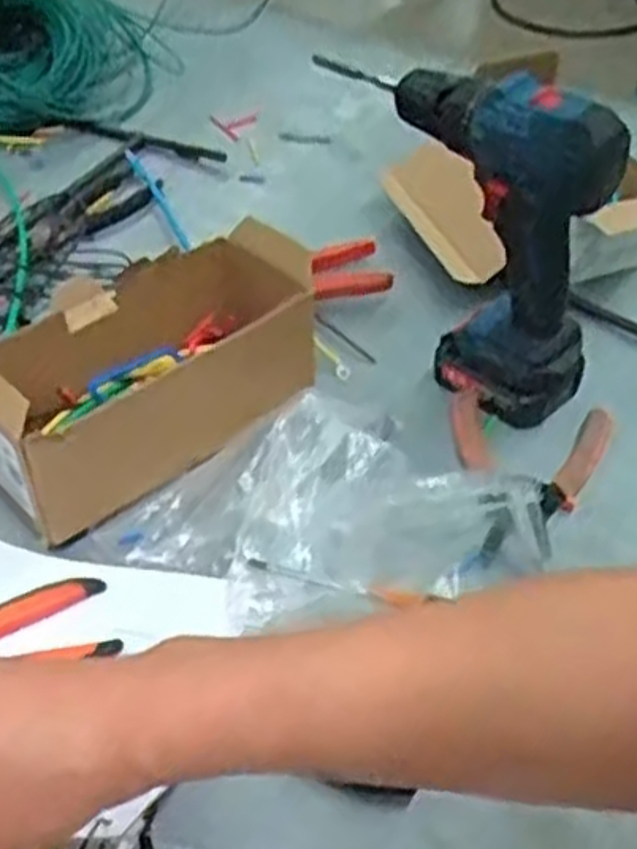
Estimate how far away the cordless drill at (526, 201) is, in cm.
68.4
